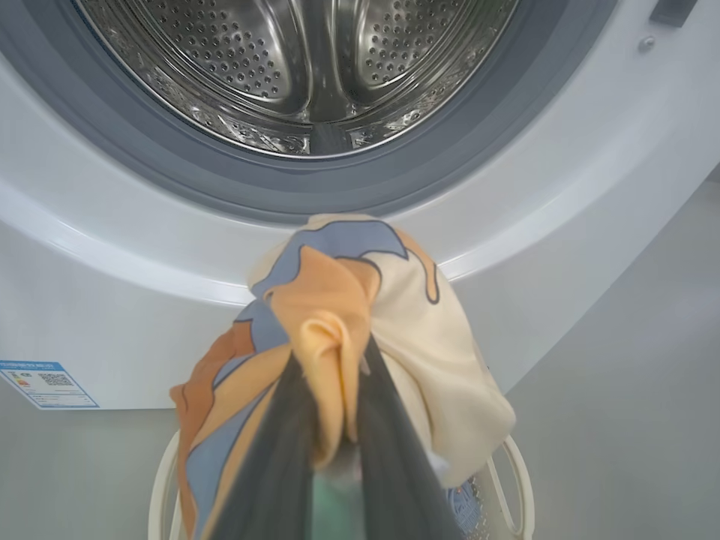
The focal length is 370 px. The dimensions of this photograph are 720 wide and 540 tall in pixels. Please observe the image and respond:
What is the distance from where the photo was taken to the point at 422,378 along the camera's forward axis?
109mm

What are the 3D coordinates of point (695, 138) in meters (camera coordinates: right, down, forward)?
(0.222, -0.088, 0.247)

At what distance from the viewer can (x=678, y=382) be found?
2.016ft

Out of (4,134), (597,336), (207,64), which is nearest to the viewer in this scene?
(4,134)

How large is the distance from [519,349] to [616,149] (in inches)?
9.30

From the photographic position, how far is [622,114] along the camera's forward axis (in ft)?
0.81

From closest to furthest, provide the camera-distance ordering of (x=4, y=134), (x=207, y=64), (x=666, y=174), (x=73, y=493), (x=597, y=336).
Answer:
(x=4, y=134) < (x=666, y=174) < (x=73, y=493) < (x=207, y=64) < (x=597, y=336)

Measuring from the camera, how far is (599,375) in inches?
23.65

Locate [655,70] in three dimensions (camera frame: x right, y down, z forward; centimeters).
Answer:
(17.9, -12.2, 22.7)

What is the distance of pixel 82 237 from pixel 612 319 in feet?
2.69

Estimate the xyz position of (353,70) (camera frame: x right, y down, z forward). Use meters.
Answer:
(-0.009, -0.286, 0.539)

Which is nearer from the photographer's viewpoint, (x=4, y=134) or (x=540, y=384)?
(x=4, y=134)

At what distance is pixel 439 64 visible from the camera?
54.1 cm

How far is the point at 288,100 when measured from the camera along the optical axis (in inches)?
21.84

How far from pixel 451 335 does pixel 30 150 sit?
10.49 inches

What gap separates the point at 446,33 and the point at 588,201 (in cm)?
37.5

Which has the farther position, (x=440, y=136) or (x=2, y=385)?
(x=2, y=385)

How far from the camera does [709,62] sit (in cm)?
21.6

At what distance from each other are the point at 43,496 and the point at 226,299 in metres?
0.32

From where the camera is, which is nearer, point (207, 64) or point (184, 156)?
point (184, 156)

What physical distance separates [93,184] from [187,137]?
2.77 inches

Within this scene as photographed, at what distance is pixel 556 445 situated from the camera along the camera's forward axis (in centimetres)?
50.2

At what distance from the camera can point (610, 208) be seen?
280mm
